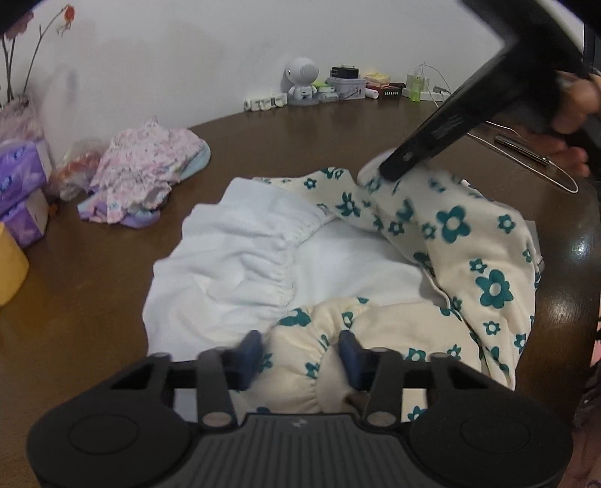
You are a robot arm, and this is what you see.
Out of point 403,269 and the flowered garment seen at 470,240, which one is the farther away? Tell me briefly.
Point 403,269, I'd say.
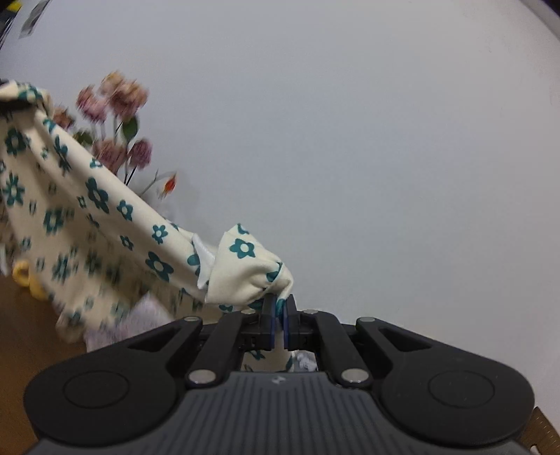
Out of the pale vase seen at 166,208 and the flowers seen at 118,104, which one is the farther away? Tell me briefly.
The pale vase, I'd say.
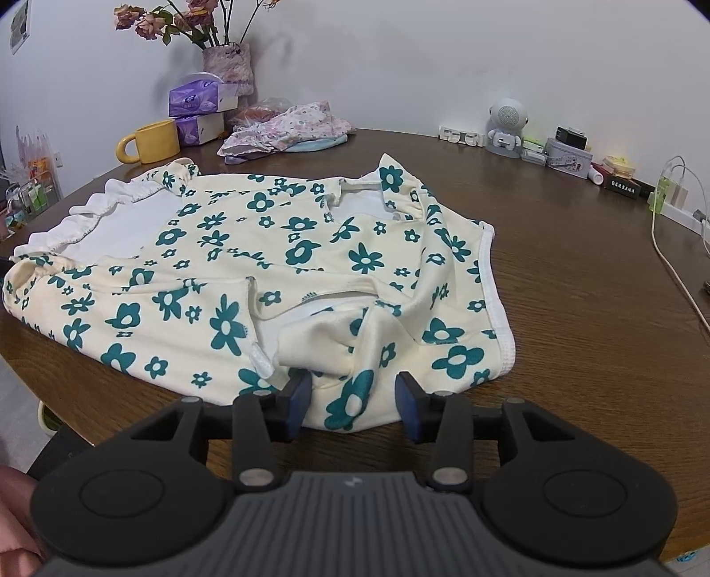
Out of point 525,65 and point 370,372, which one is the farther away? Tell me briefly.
Point 525,65, I'd say.
